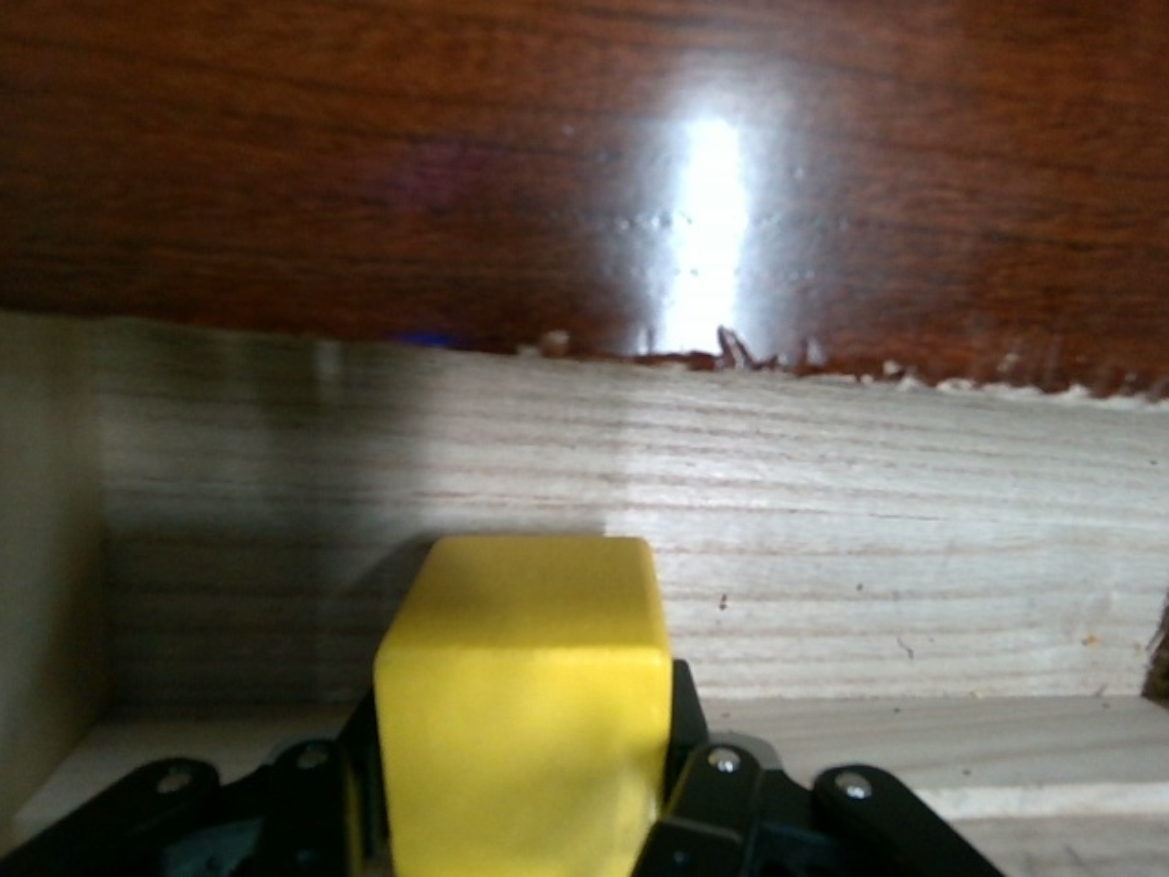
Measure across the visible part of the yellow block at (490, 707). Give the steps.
Actual span ~ 4.9 cm
Endpoints: (377, 707), (669, 707)
Apparent span = 669 - 377 = 292 px
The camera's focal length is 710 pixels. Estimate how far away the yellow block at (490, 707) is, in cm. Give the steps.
Depth = focal length * actual span / apparent span = 710 * 4.9 / 292 = 11.9 cm
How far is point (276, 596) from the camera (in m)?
0.17
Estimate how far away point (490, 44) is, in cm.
7.7
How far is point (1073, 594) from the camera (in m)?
0.21
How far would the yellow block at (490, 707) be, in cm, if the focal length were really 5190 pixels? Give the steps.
Depth = focal length * actual span / apparent span = 5190 * 4.9 / 292 = 87.1 cm
